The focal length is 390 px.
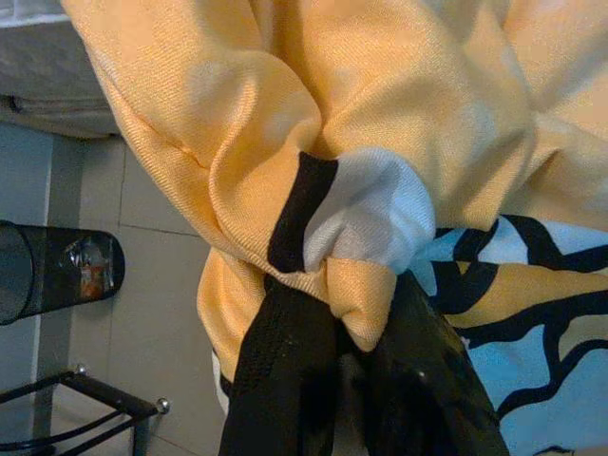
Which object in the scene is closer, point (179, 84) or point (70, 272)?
point (179, 84)

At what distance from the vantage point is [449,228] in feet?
0.322

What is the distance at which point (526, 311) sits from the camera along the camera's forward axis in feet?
0.337

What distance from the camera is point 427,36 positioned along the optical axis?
73mm

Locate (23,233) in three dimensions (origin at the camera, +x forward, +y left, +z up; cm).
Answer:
(82.2, 61.0, -0.7)

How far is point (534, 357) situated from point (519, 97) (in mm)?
69

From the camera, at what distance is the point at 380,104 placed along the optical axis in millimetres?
74

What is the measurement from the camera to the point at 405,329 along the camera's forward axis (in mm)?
63

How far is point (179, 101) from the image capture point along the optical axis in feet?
0.219

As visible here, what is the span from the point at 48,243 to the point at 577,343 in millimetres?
1006

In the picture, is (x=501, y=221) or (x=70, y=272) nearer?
(x=501, y=221)

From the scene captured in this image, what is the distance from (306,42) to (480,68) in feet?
0.127

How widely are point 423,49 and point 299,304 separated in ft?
0.174

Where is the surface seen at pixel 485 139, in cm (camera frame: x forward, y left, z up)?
(8.0, -3.7, 1.9)

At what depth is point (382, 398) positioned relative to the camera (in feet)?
0.204

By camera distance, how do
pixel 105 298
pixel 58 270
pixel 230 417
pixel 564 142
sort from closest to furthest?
pixel 230 417 < pixel 564 142 < pixel 58 270 < pixel 105 298

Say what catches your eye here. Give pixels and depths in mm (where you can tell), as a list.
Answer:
- fabric (356, 285): 63 mm
- black mesh bin (52, 271)

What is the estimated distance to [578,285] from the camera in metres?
0.106
